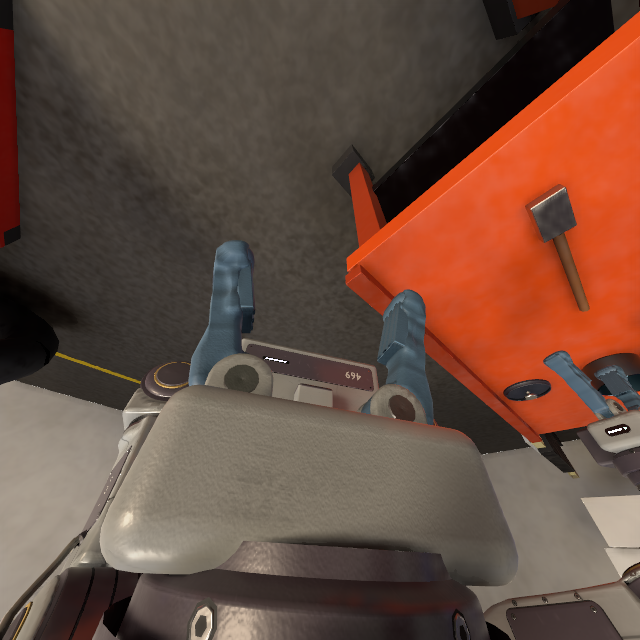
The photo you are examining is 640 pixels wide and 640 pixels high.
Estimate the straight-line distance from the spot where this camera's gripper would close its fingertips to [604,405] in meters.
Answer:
0.329

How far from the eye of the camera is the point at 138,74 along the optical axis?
0.874 metres

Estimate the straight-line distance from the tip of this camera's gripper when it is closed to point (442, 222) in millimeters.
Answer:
363

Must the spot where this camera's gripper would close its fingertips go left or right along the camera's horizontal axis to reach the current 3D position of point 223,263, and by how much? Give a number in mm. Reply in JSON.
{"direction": "left", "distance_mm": 42}

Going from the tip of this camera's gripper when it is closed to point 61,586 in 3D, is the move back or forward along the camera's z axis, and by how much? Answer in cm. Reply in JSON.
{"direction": "forward", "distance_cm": 4.1}

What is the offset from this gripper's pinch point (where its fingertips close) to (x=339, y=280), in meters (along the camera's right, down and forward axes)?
(0.126, -0.240, 1.392)

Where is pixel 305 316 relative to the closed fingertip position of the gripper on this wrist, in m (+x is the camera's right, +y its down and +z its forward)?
(-0.114, -0.007, 1.648)

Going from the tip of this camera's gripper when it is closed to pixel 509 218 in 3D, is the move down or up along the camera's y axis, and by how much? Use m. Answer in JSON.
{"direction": "up", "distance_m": 0.147}

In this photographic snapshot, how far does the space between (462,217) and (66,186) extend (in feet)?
5.901

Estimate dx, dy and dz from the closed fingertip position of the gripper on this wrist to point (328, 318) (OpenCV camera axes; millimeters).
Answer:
(63, 8, 1652)

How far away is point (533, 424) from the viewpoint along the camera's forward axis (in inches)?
37.69

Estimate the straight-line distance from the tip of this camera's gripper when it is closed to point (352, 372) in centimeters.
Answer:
38.4

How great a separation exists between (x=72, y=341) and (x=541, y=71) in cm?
336.6

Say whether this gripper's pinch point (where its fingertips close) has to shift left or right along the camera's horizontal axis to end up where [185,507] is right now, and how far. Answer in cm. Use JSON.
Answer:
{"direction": "left", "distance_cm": 2.2}

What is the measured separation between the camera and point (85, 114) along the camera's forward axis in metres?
0.966

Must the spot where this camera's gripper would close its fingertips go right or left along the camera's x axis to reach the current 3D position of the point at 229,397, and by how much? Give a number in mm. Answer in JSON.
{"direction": "left", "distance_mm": 21}

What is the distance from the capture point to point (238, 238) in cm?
133.4

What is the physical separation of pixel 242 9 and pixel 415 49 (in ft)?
1.949

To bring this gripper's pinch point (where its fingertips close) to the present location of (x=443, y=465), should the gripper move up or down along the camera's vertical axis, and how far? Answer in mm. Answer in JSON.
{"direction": "down", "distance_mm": 51}

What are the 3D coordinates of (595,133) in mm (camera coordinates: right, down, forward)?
(356, -241, 297)
